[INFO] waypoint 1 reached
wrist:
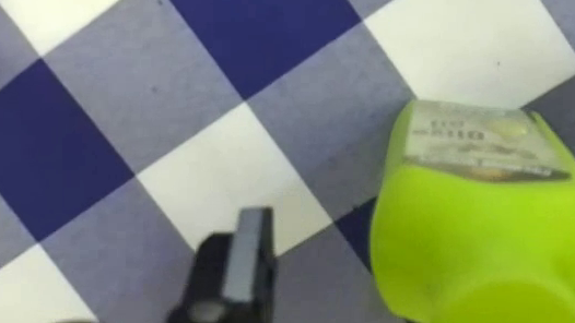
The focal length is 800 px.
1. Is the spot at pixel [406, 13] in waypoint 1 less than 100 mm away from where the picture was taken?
no
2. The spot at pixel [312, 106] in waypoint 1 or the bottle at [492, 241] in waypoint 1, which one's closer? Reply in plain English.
Of the spot at pixel [312, 106] in waypoint 1 and the bottle at [492, 241] in waypoint 1, the one nearer the lens is the bottle at [492, 241] in waypoint 1.
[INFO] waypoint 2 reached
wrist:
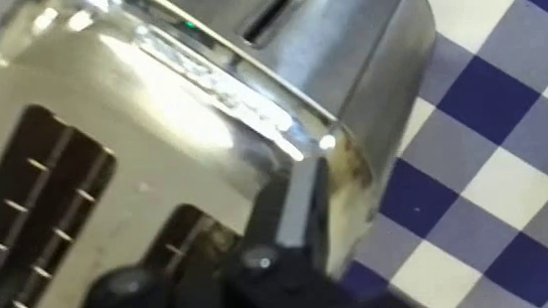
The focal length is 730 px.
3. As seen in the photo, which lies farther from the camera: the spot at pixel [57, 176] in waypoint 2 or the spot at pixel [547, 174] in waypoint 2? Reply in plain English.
Depth comparison of the spot at pixel [57, 176] in waypoint 2 and the spot at pixel [547, 174] in waypoint 2: the farther is the spot at pixel [547, 174] in waypoint 2.
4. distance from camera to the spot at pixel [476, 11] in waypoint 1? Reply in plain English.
By my estimate, the spot at pixel [476, 11] in waypoint 1 is 212 mm from the camera.
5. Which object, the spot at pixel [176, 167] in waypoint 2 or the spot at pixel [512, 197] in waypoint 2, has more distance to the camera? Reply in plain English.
Between the spot at pixel [176, 167] in waypoint 2 and the spot at pixel [512, 197] in waypoint 2, the one lying at greater depth is the spot at pixel [512, 197] in waypoint 2.
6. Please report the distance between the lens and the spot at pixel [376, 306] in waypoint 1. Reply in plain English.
The depth of the spot at pixel [376, 306] in waypoint 1 is 239 mm.
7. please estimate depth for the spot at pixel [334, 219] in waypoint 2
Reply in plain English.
Seen from the camera, the spot at pixel [334, 219] in waypoint 2 lies at a depth of 252 mm.
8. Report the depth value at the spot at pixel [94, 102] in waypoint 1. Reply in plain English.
Seen from the camera, the spot at pixel [94, 102] in waypoint 1 lies at a depth of 239 mm.
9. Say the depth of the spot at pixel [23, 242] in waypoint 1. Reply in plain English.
The distance from the camera to the spot at pixel [23, 242] in waypoint 1 is 255 mm.
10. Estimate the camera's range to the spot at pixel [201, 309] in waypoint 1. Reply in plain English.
Looking through the camera, the spot at pixel [201, 309] in waypoint 1 is about 119 mm away.
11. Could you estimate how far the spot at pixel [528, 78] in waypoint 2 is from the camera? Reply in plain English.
Along the camera's viewing axis, the spot at pixel [528, 78] in waypoint 2 is 388 mm out.
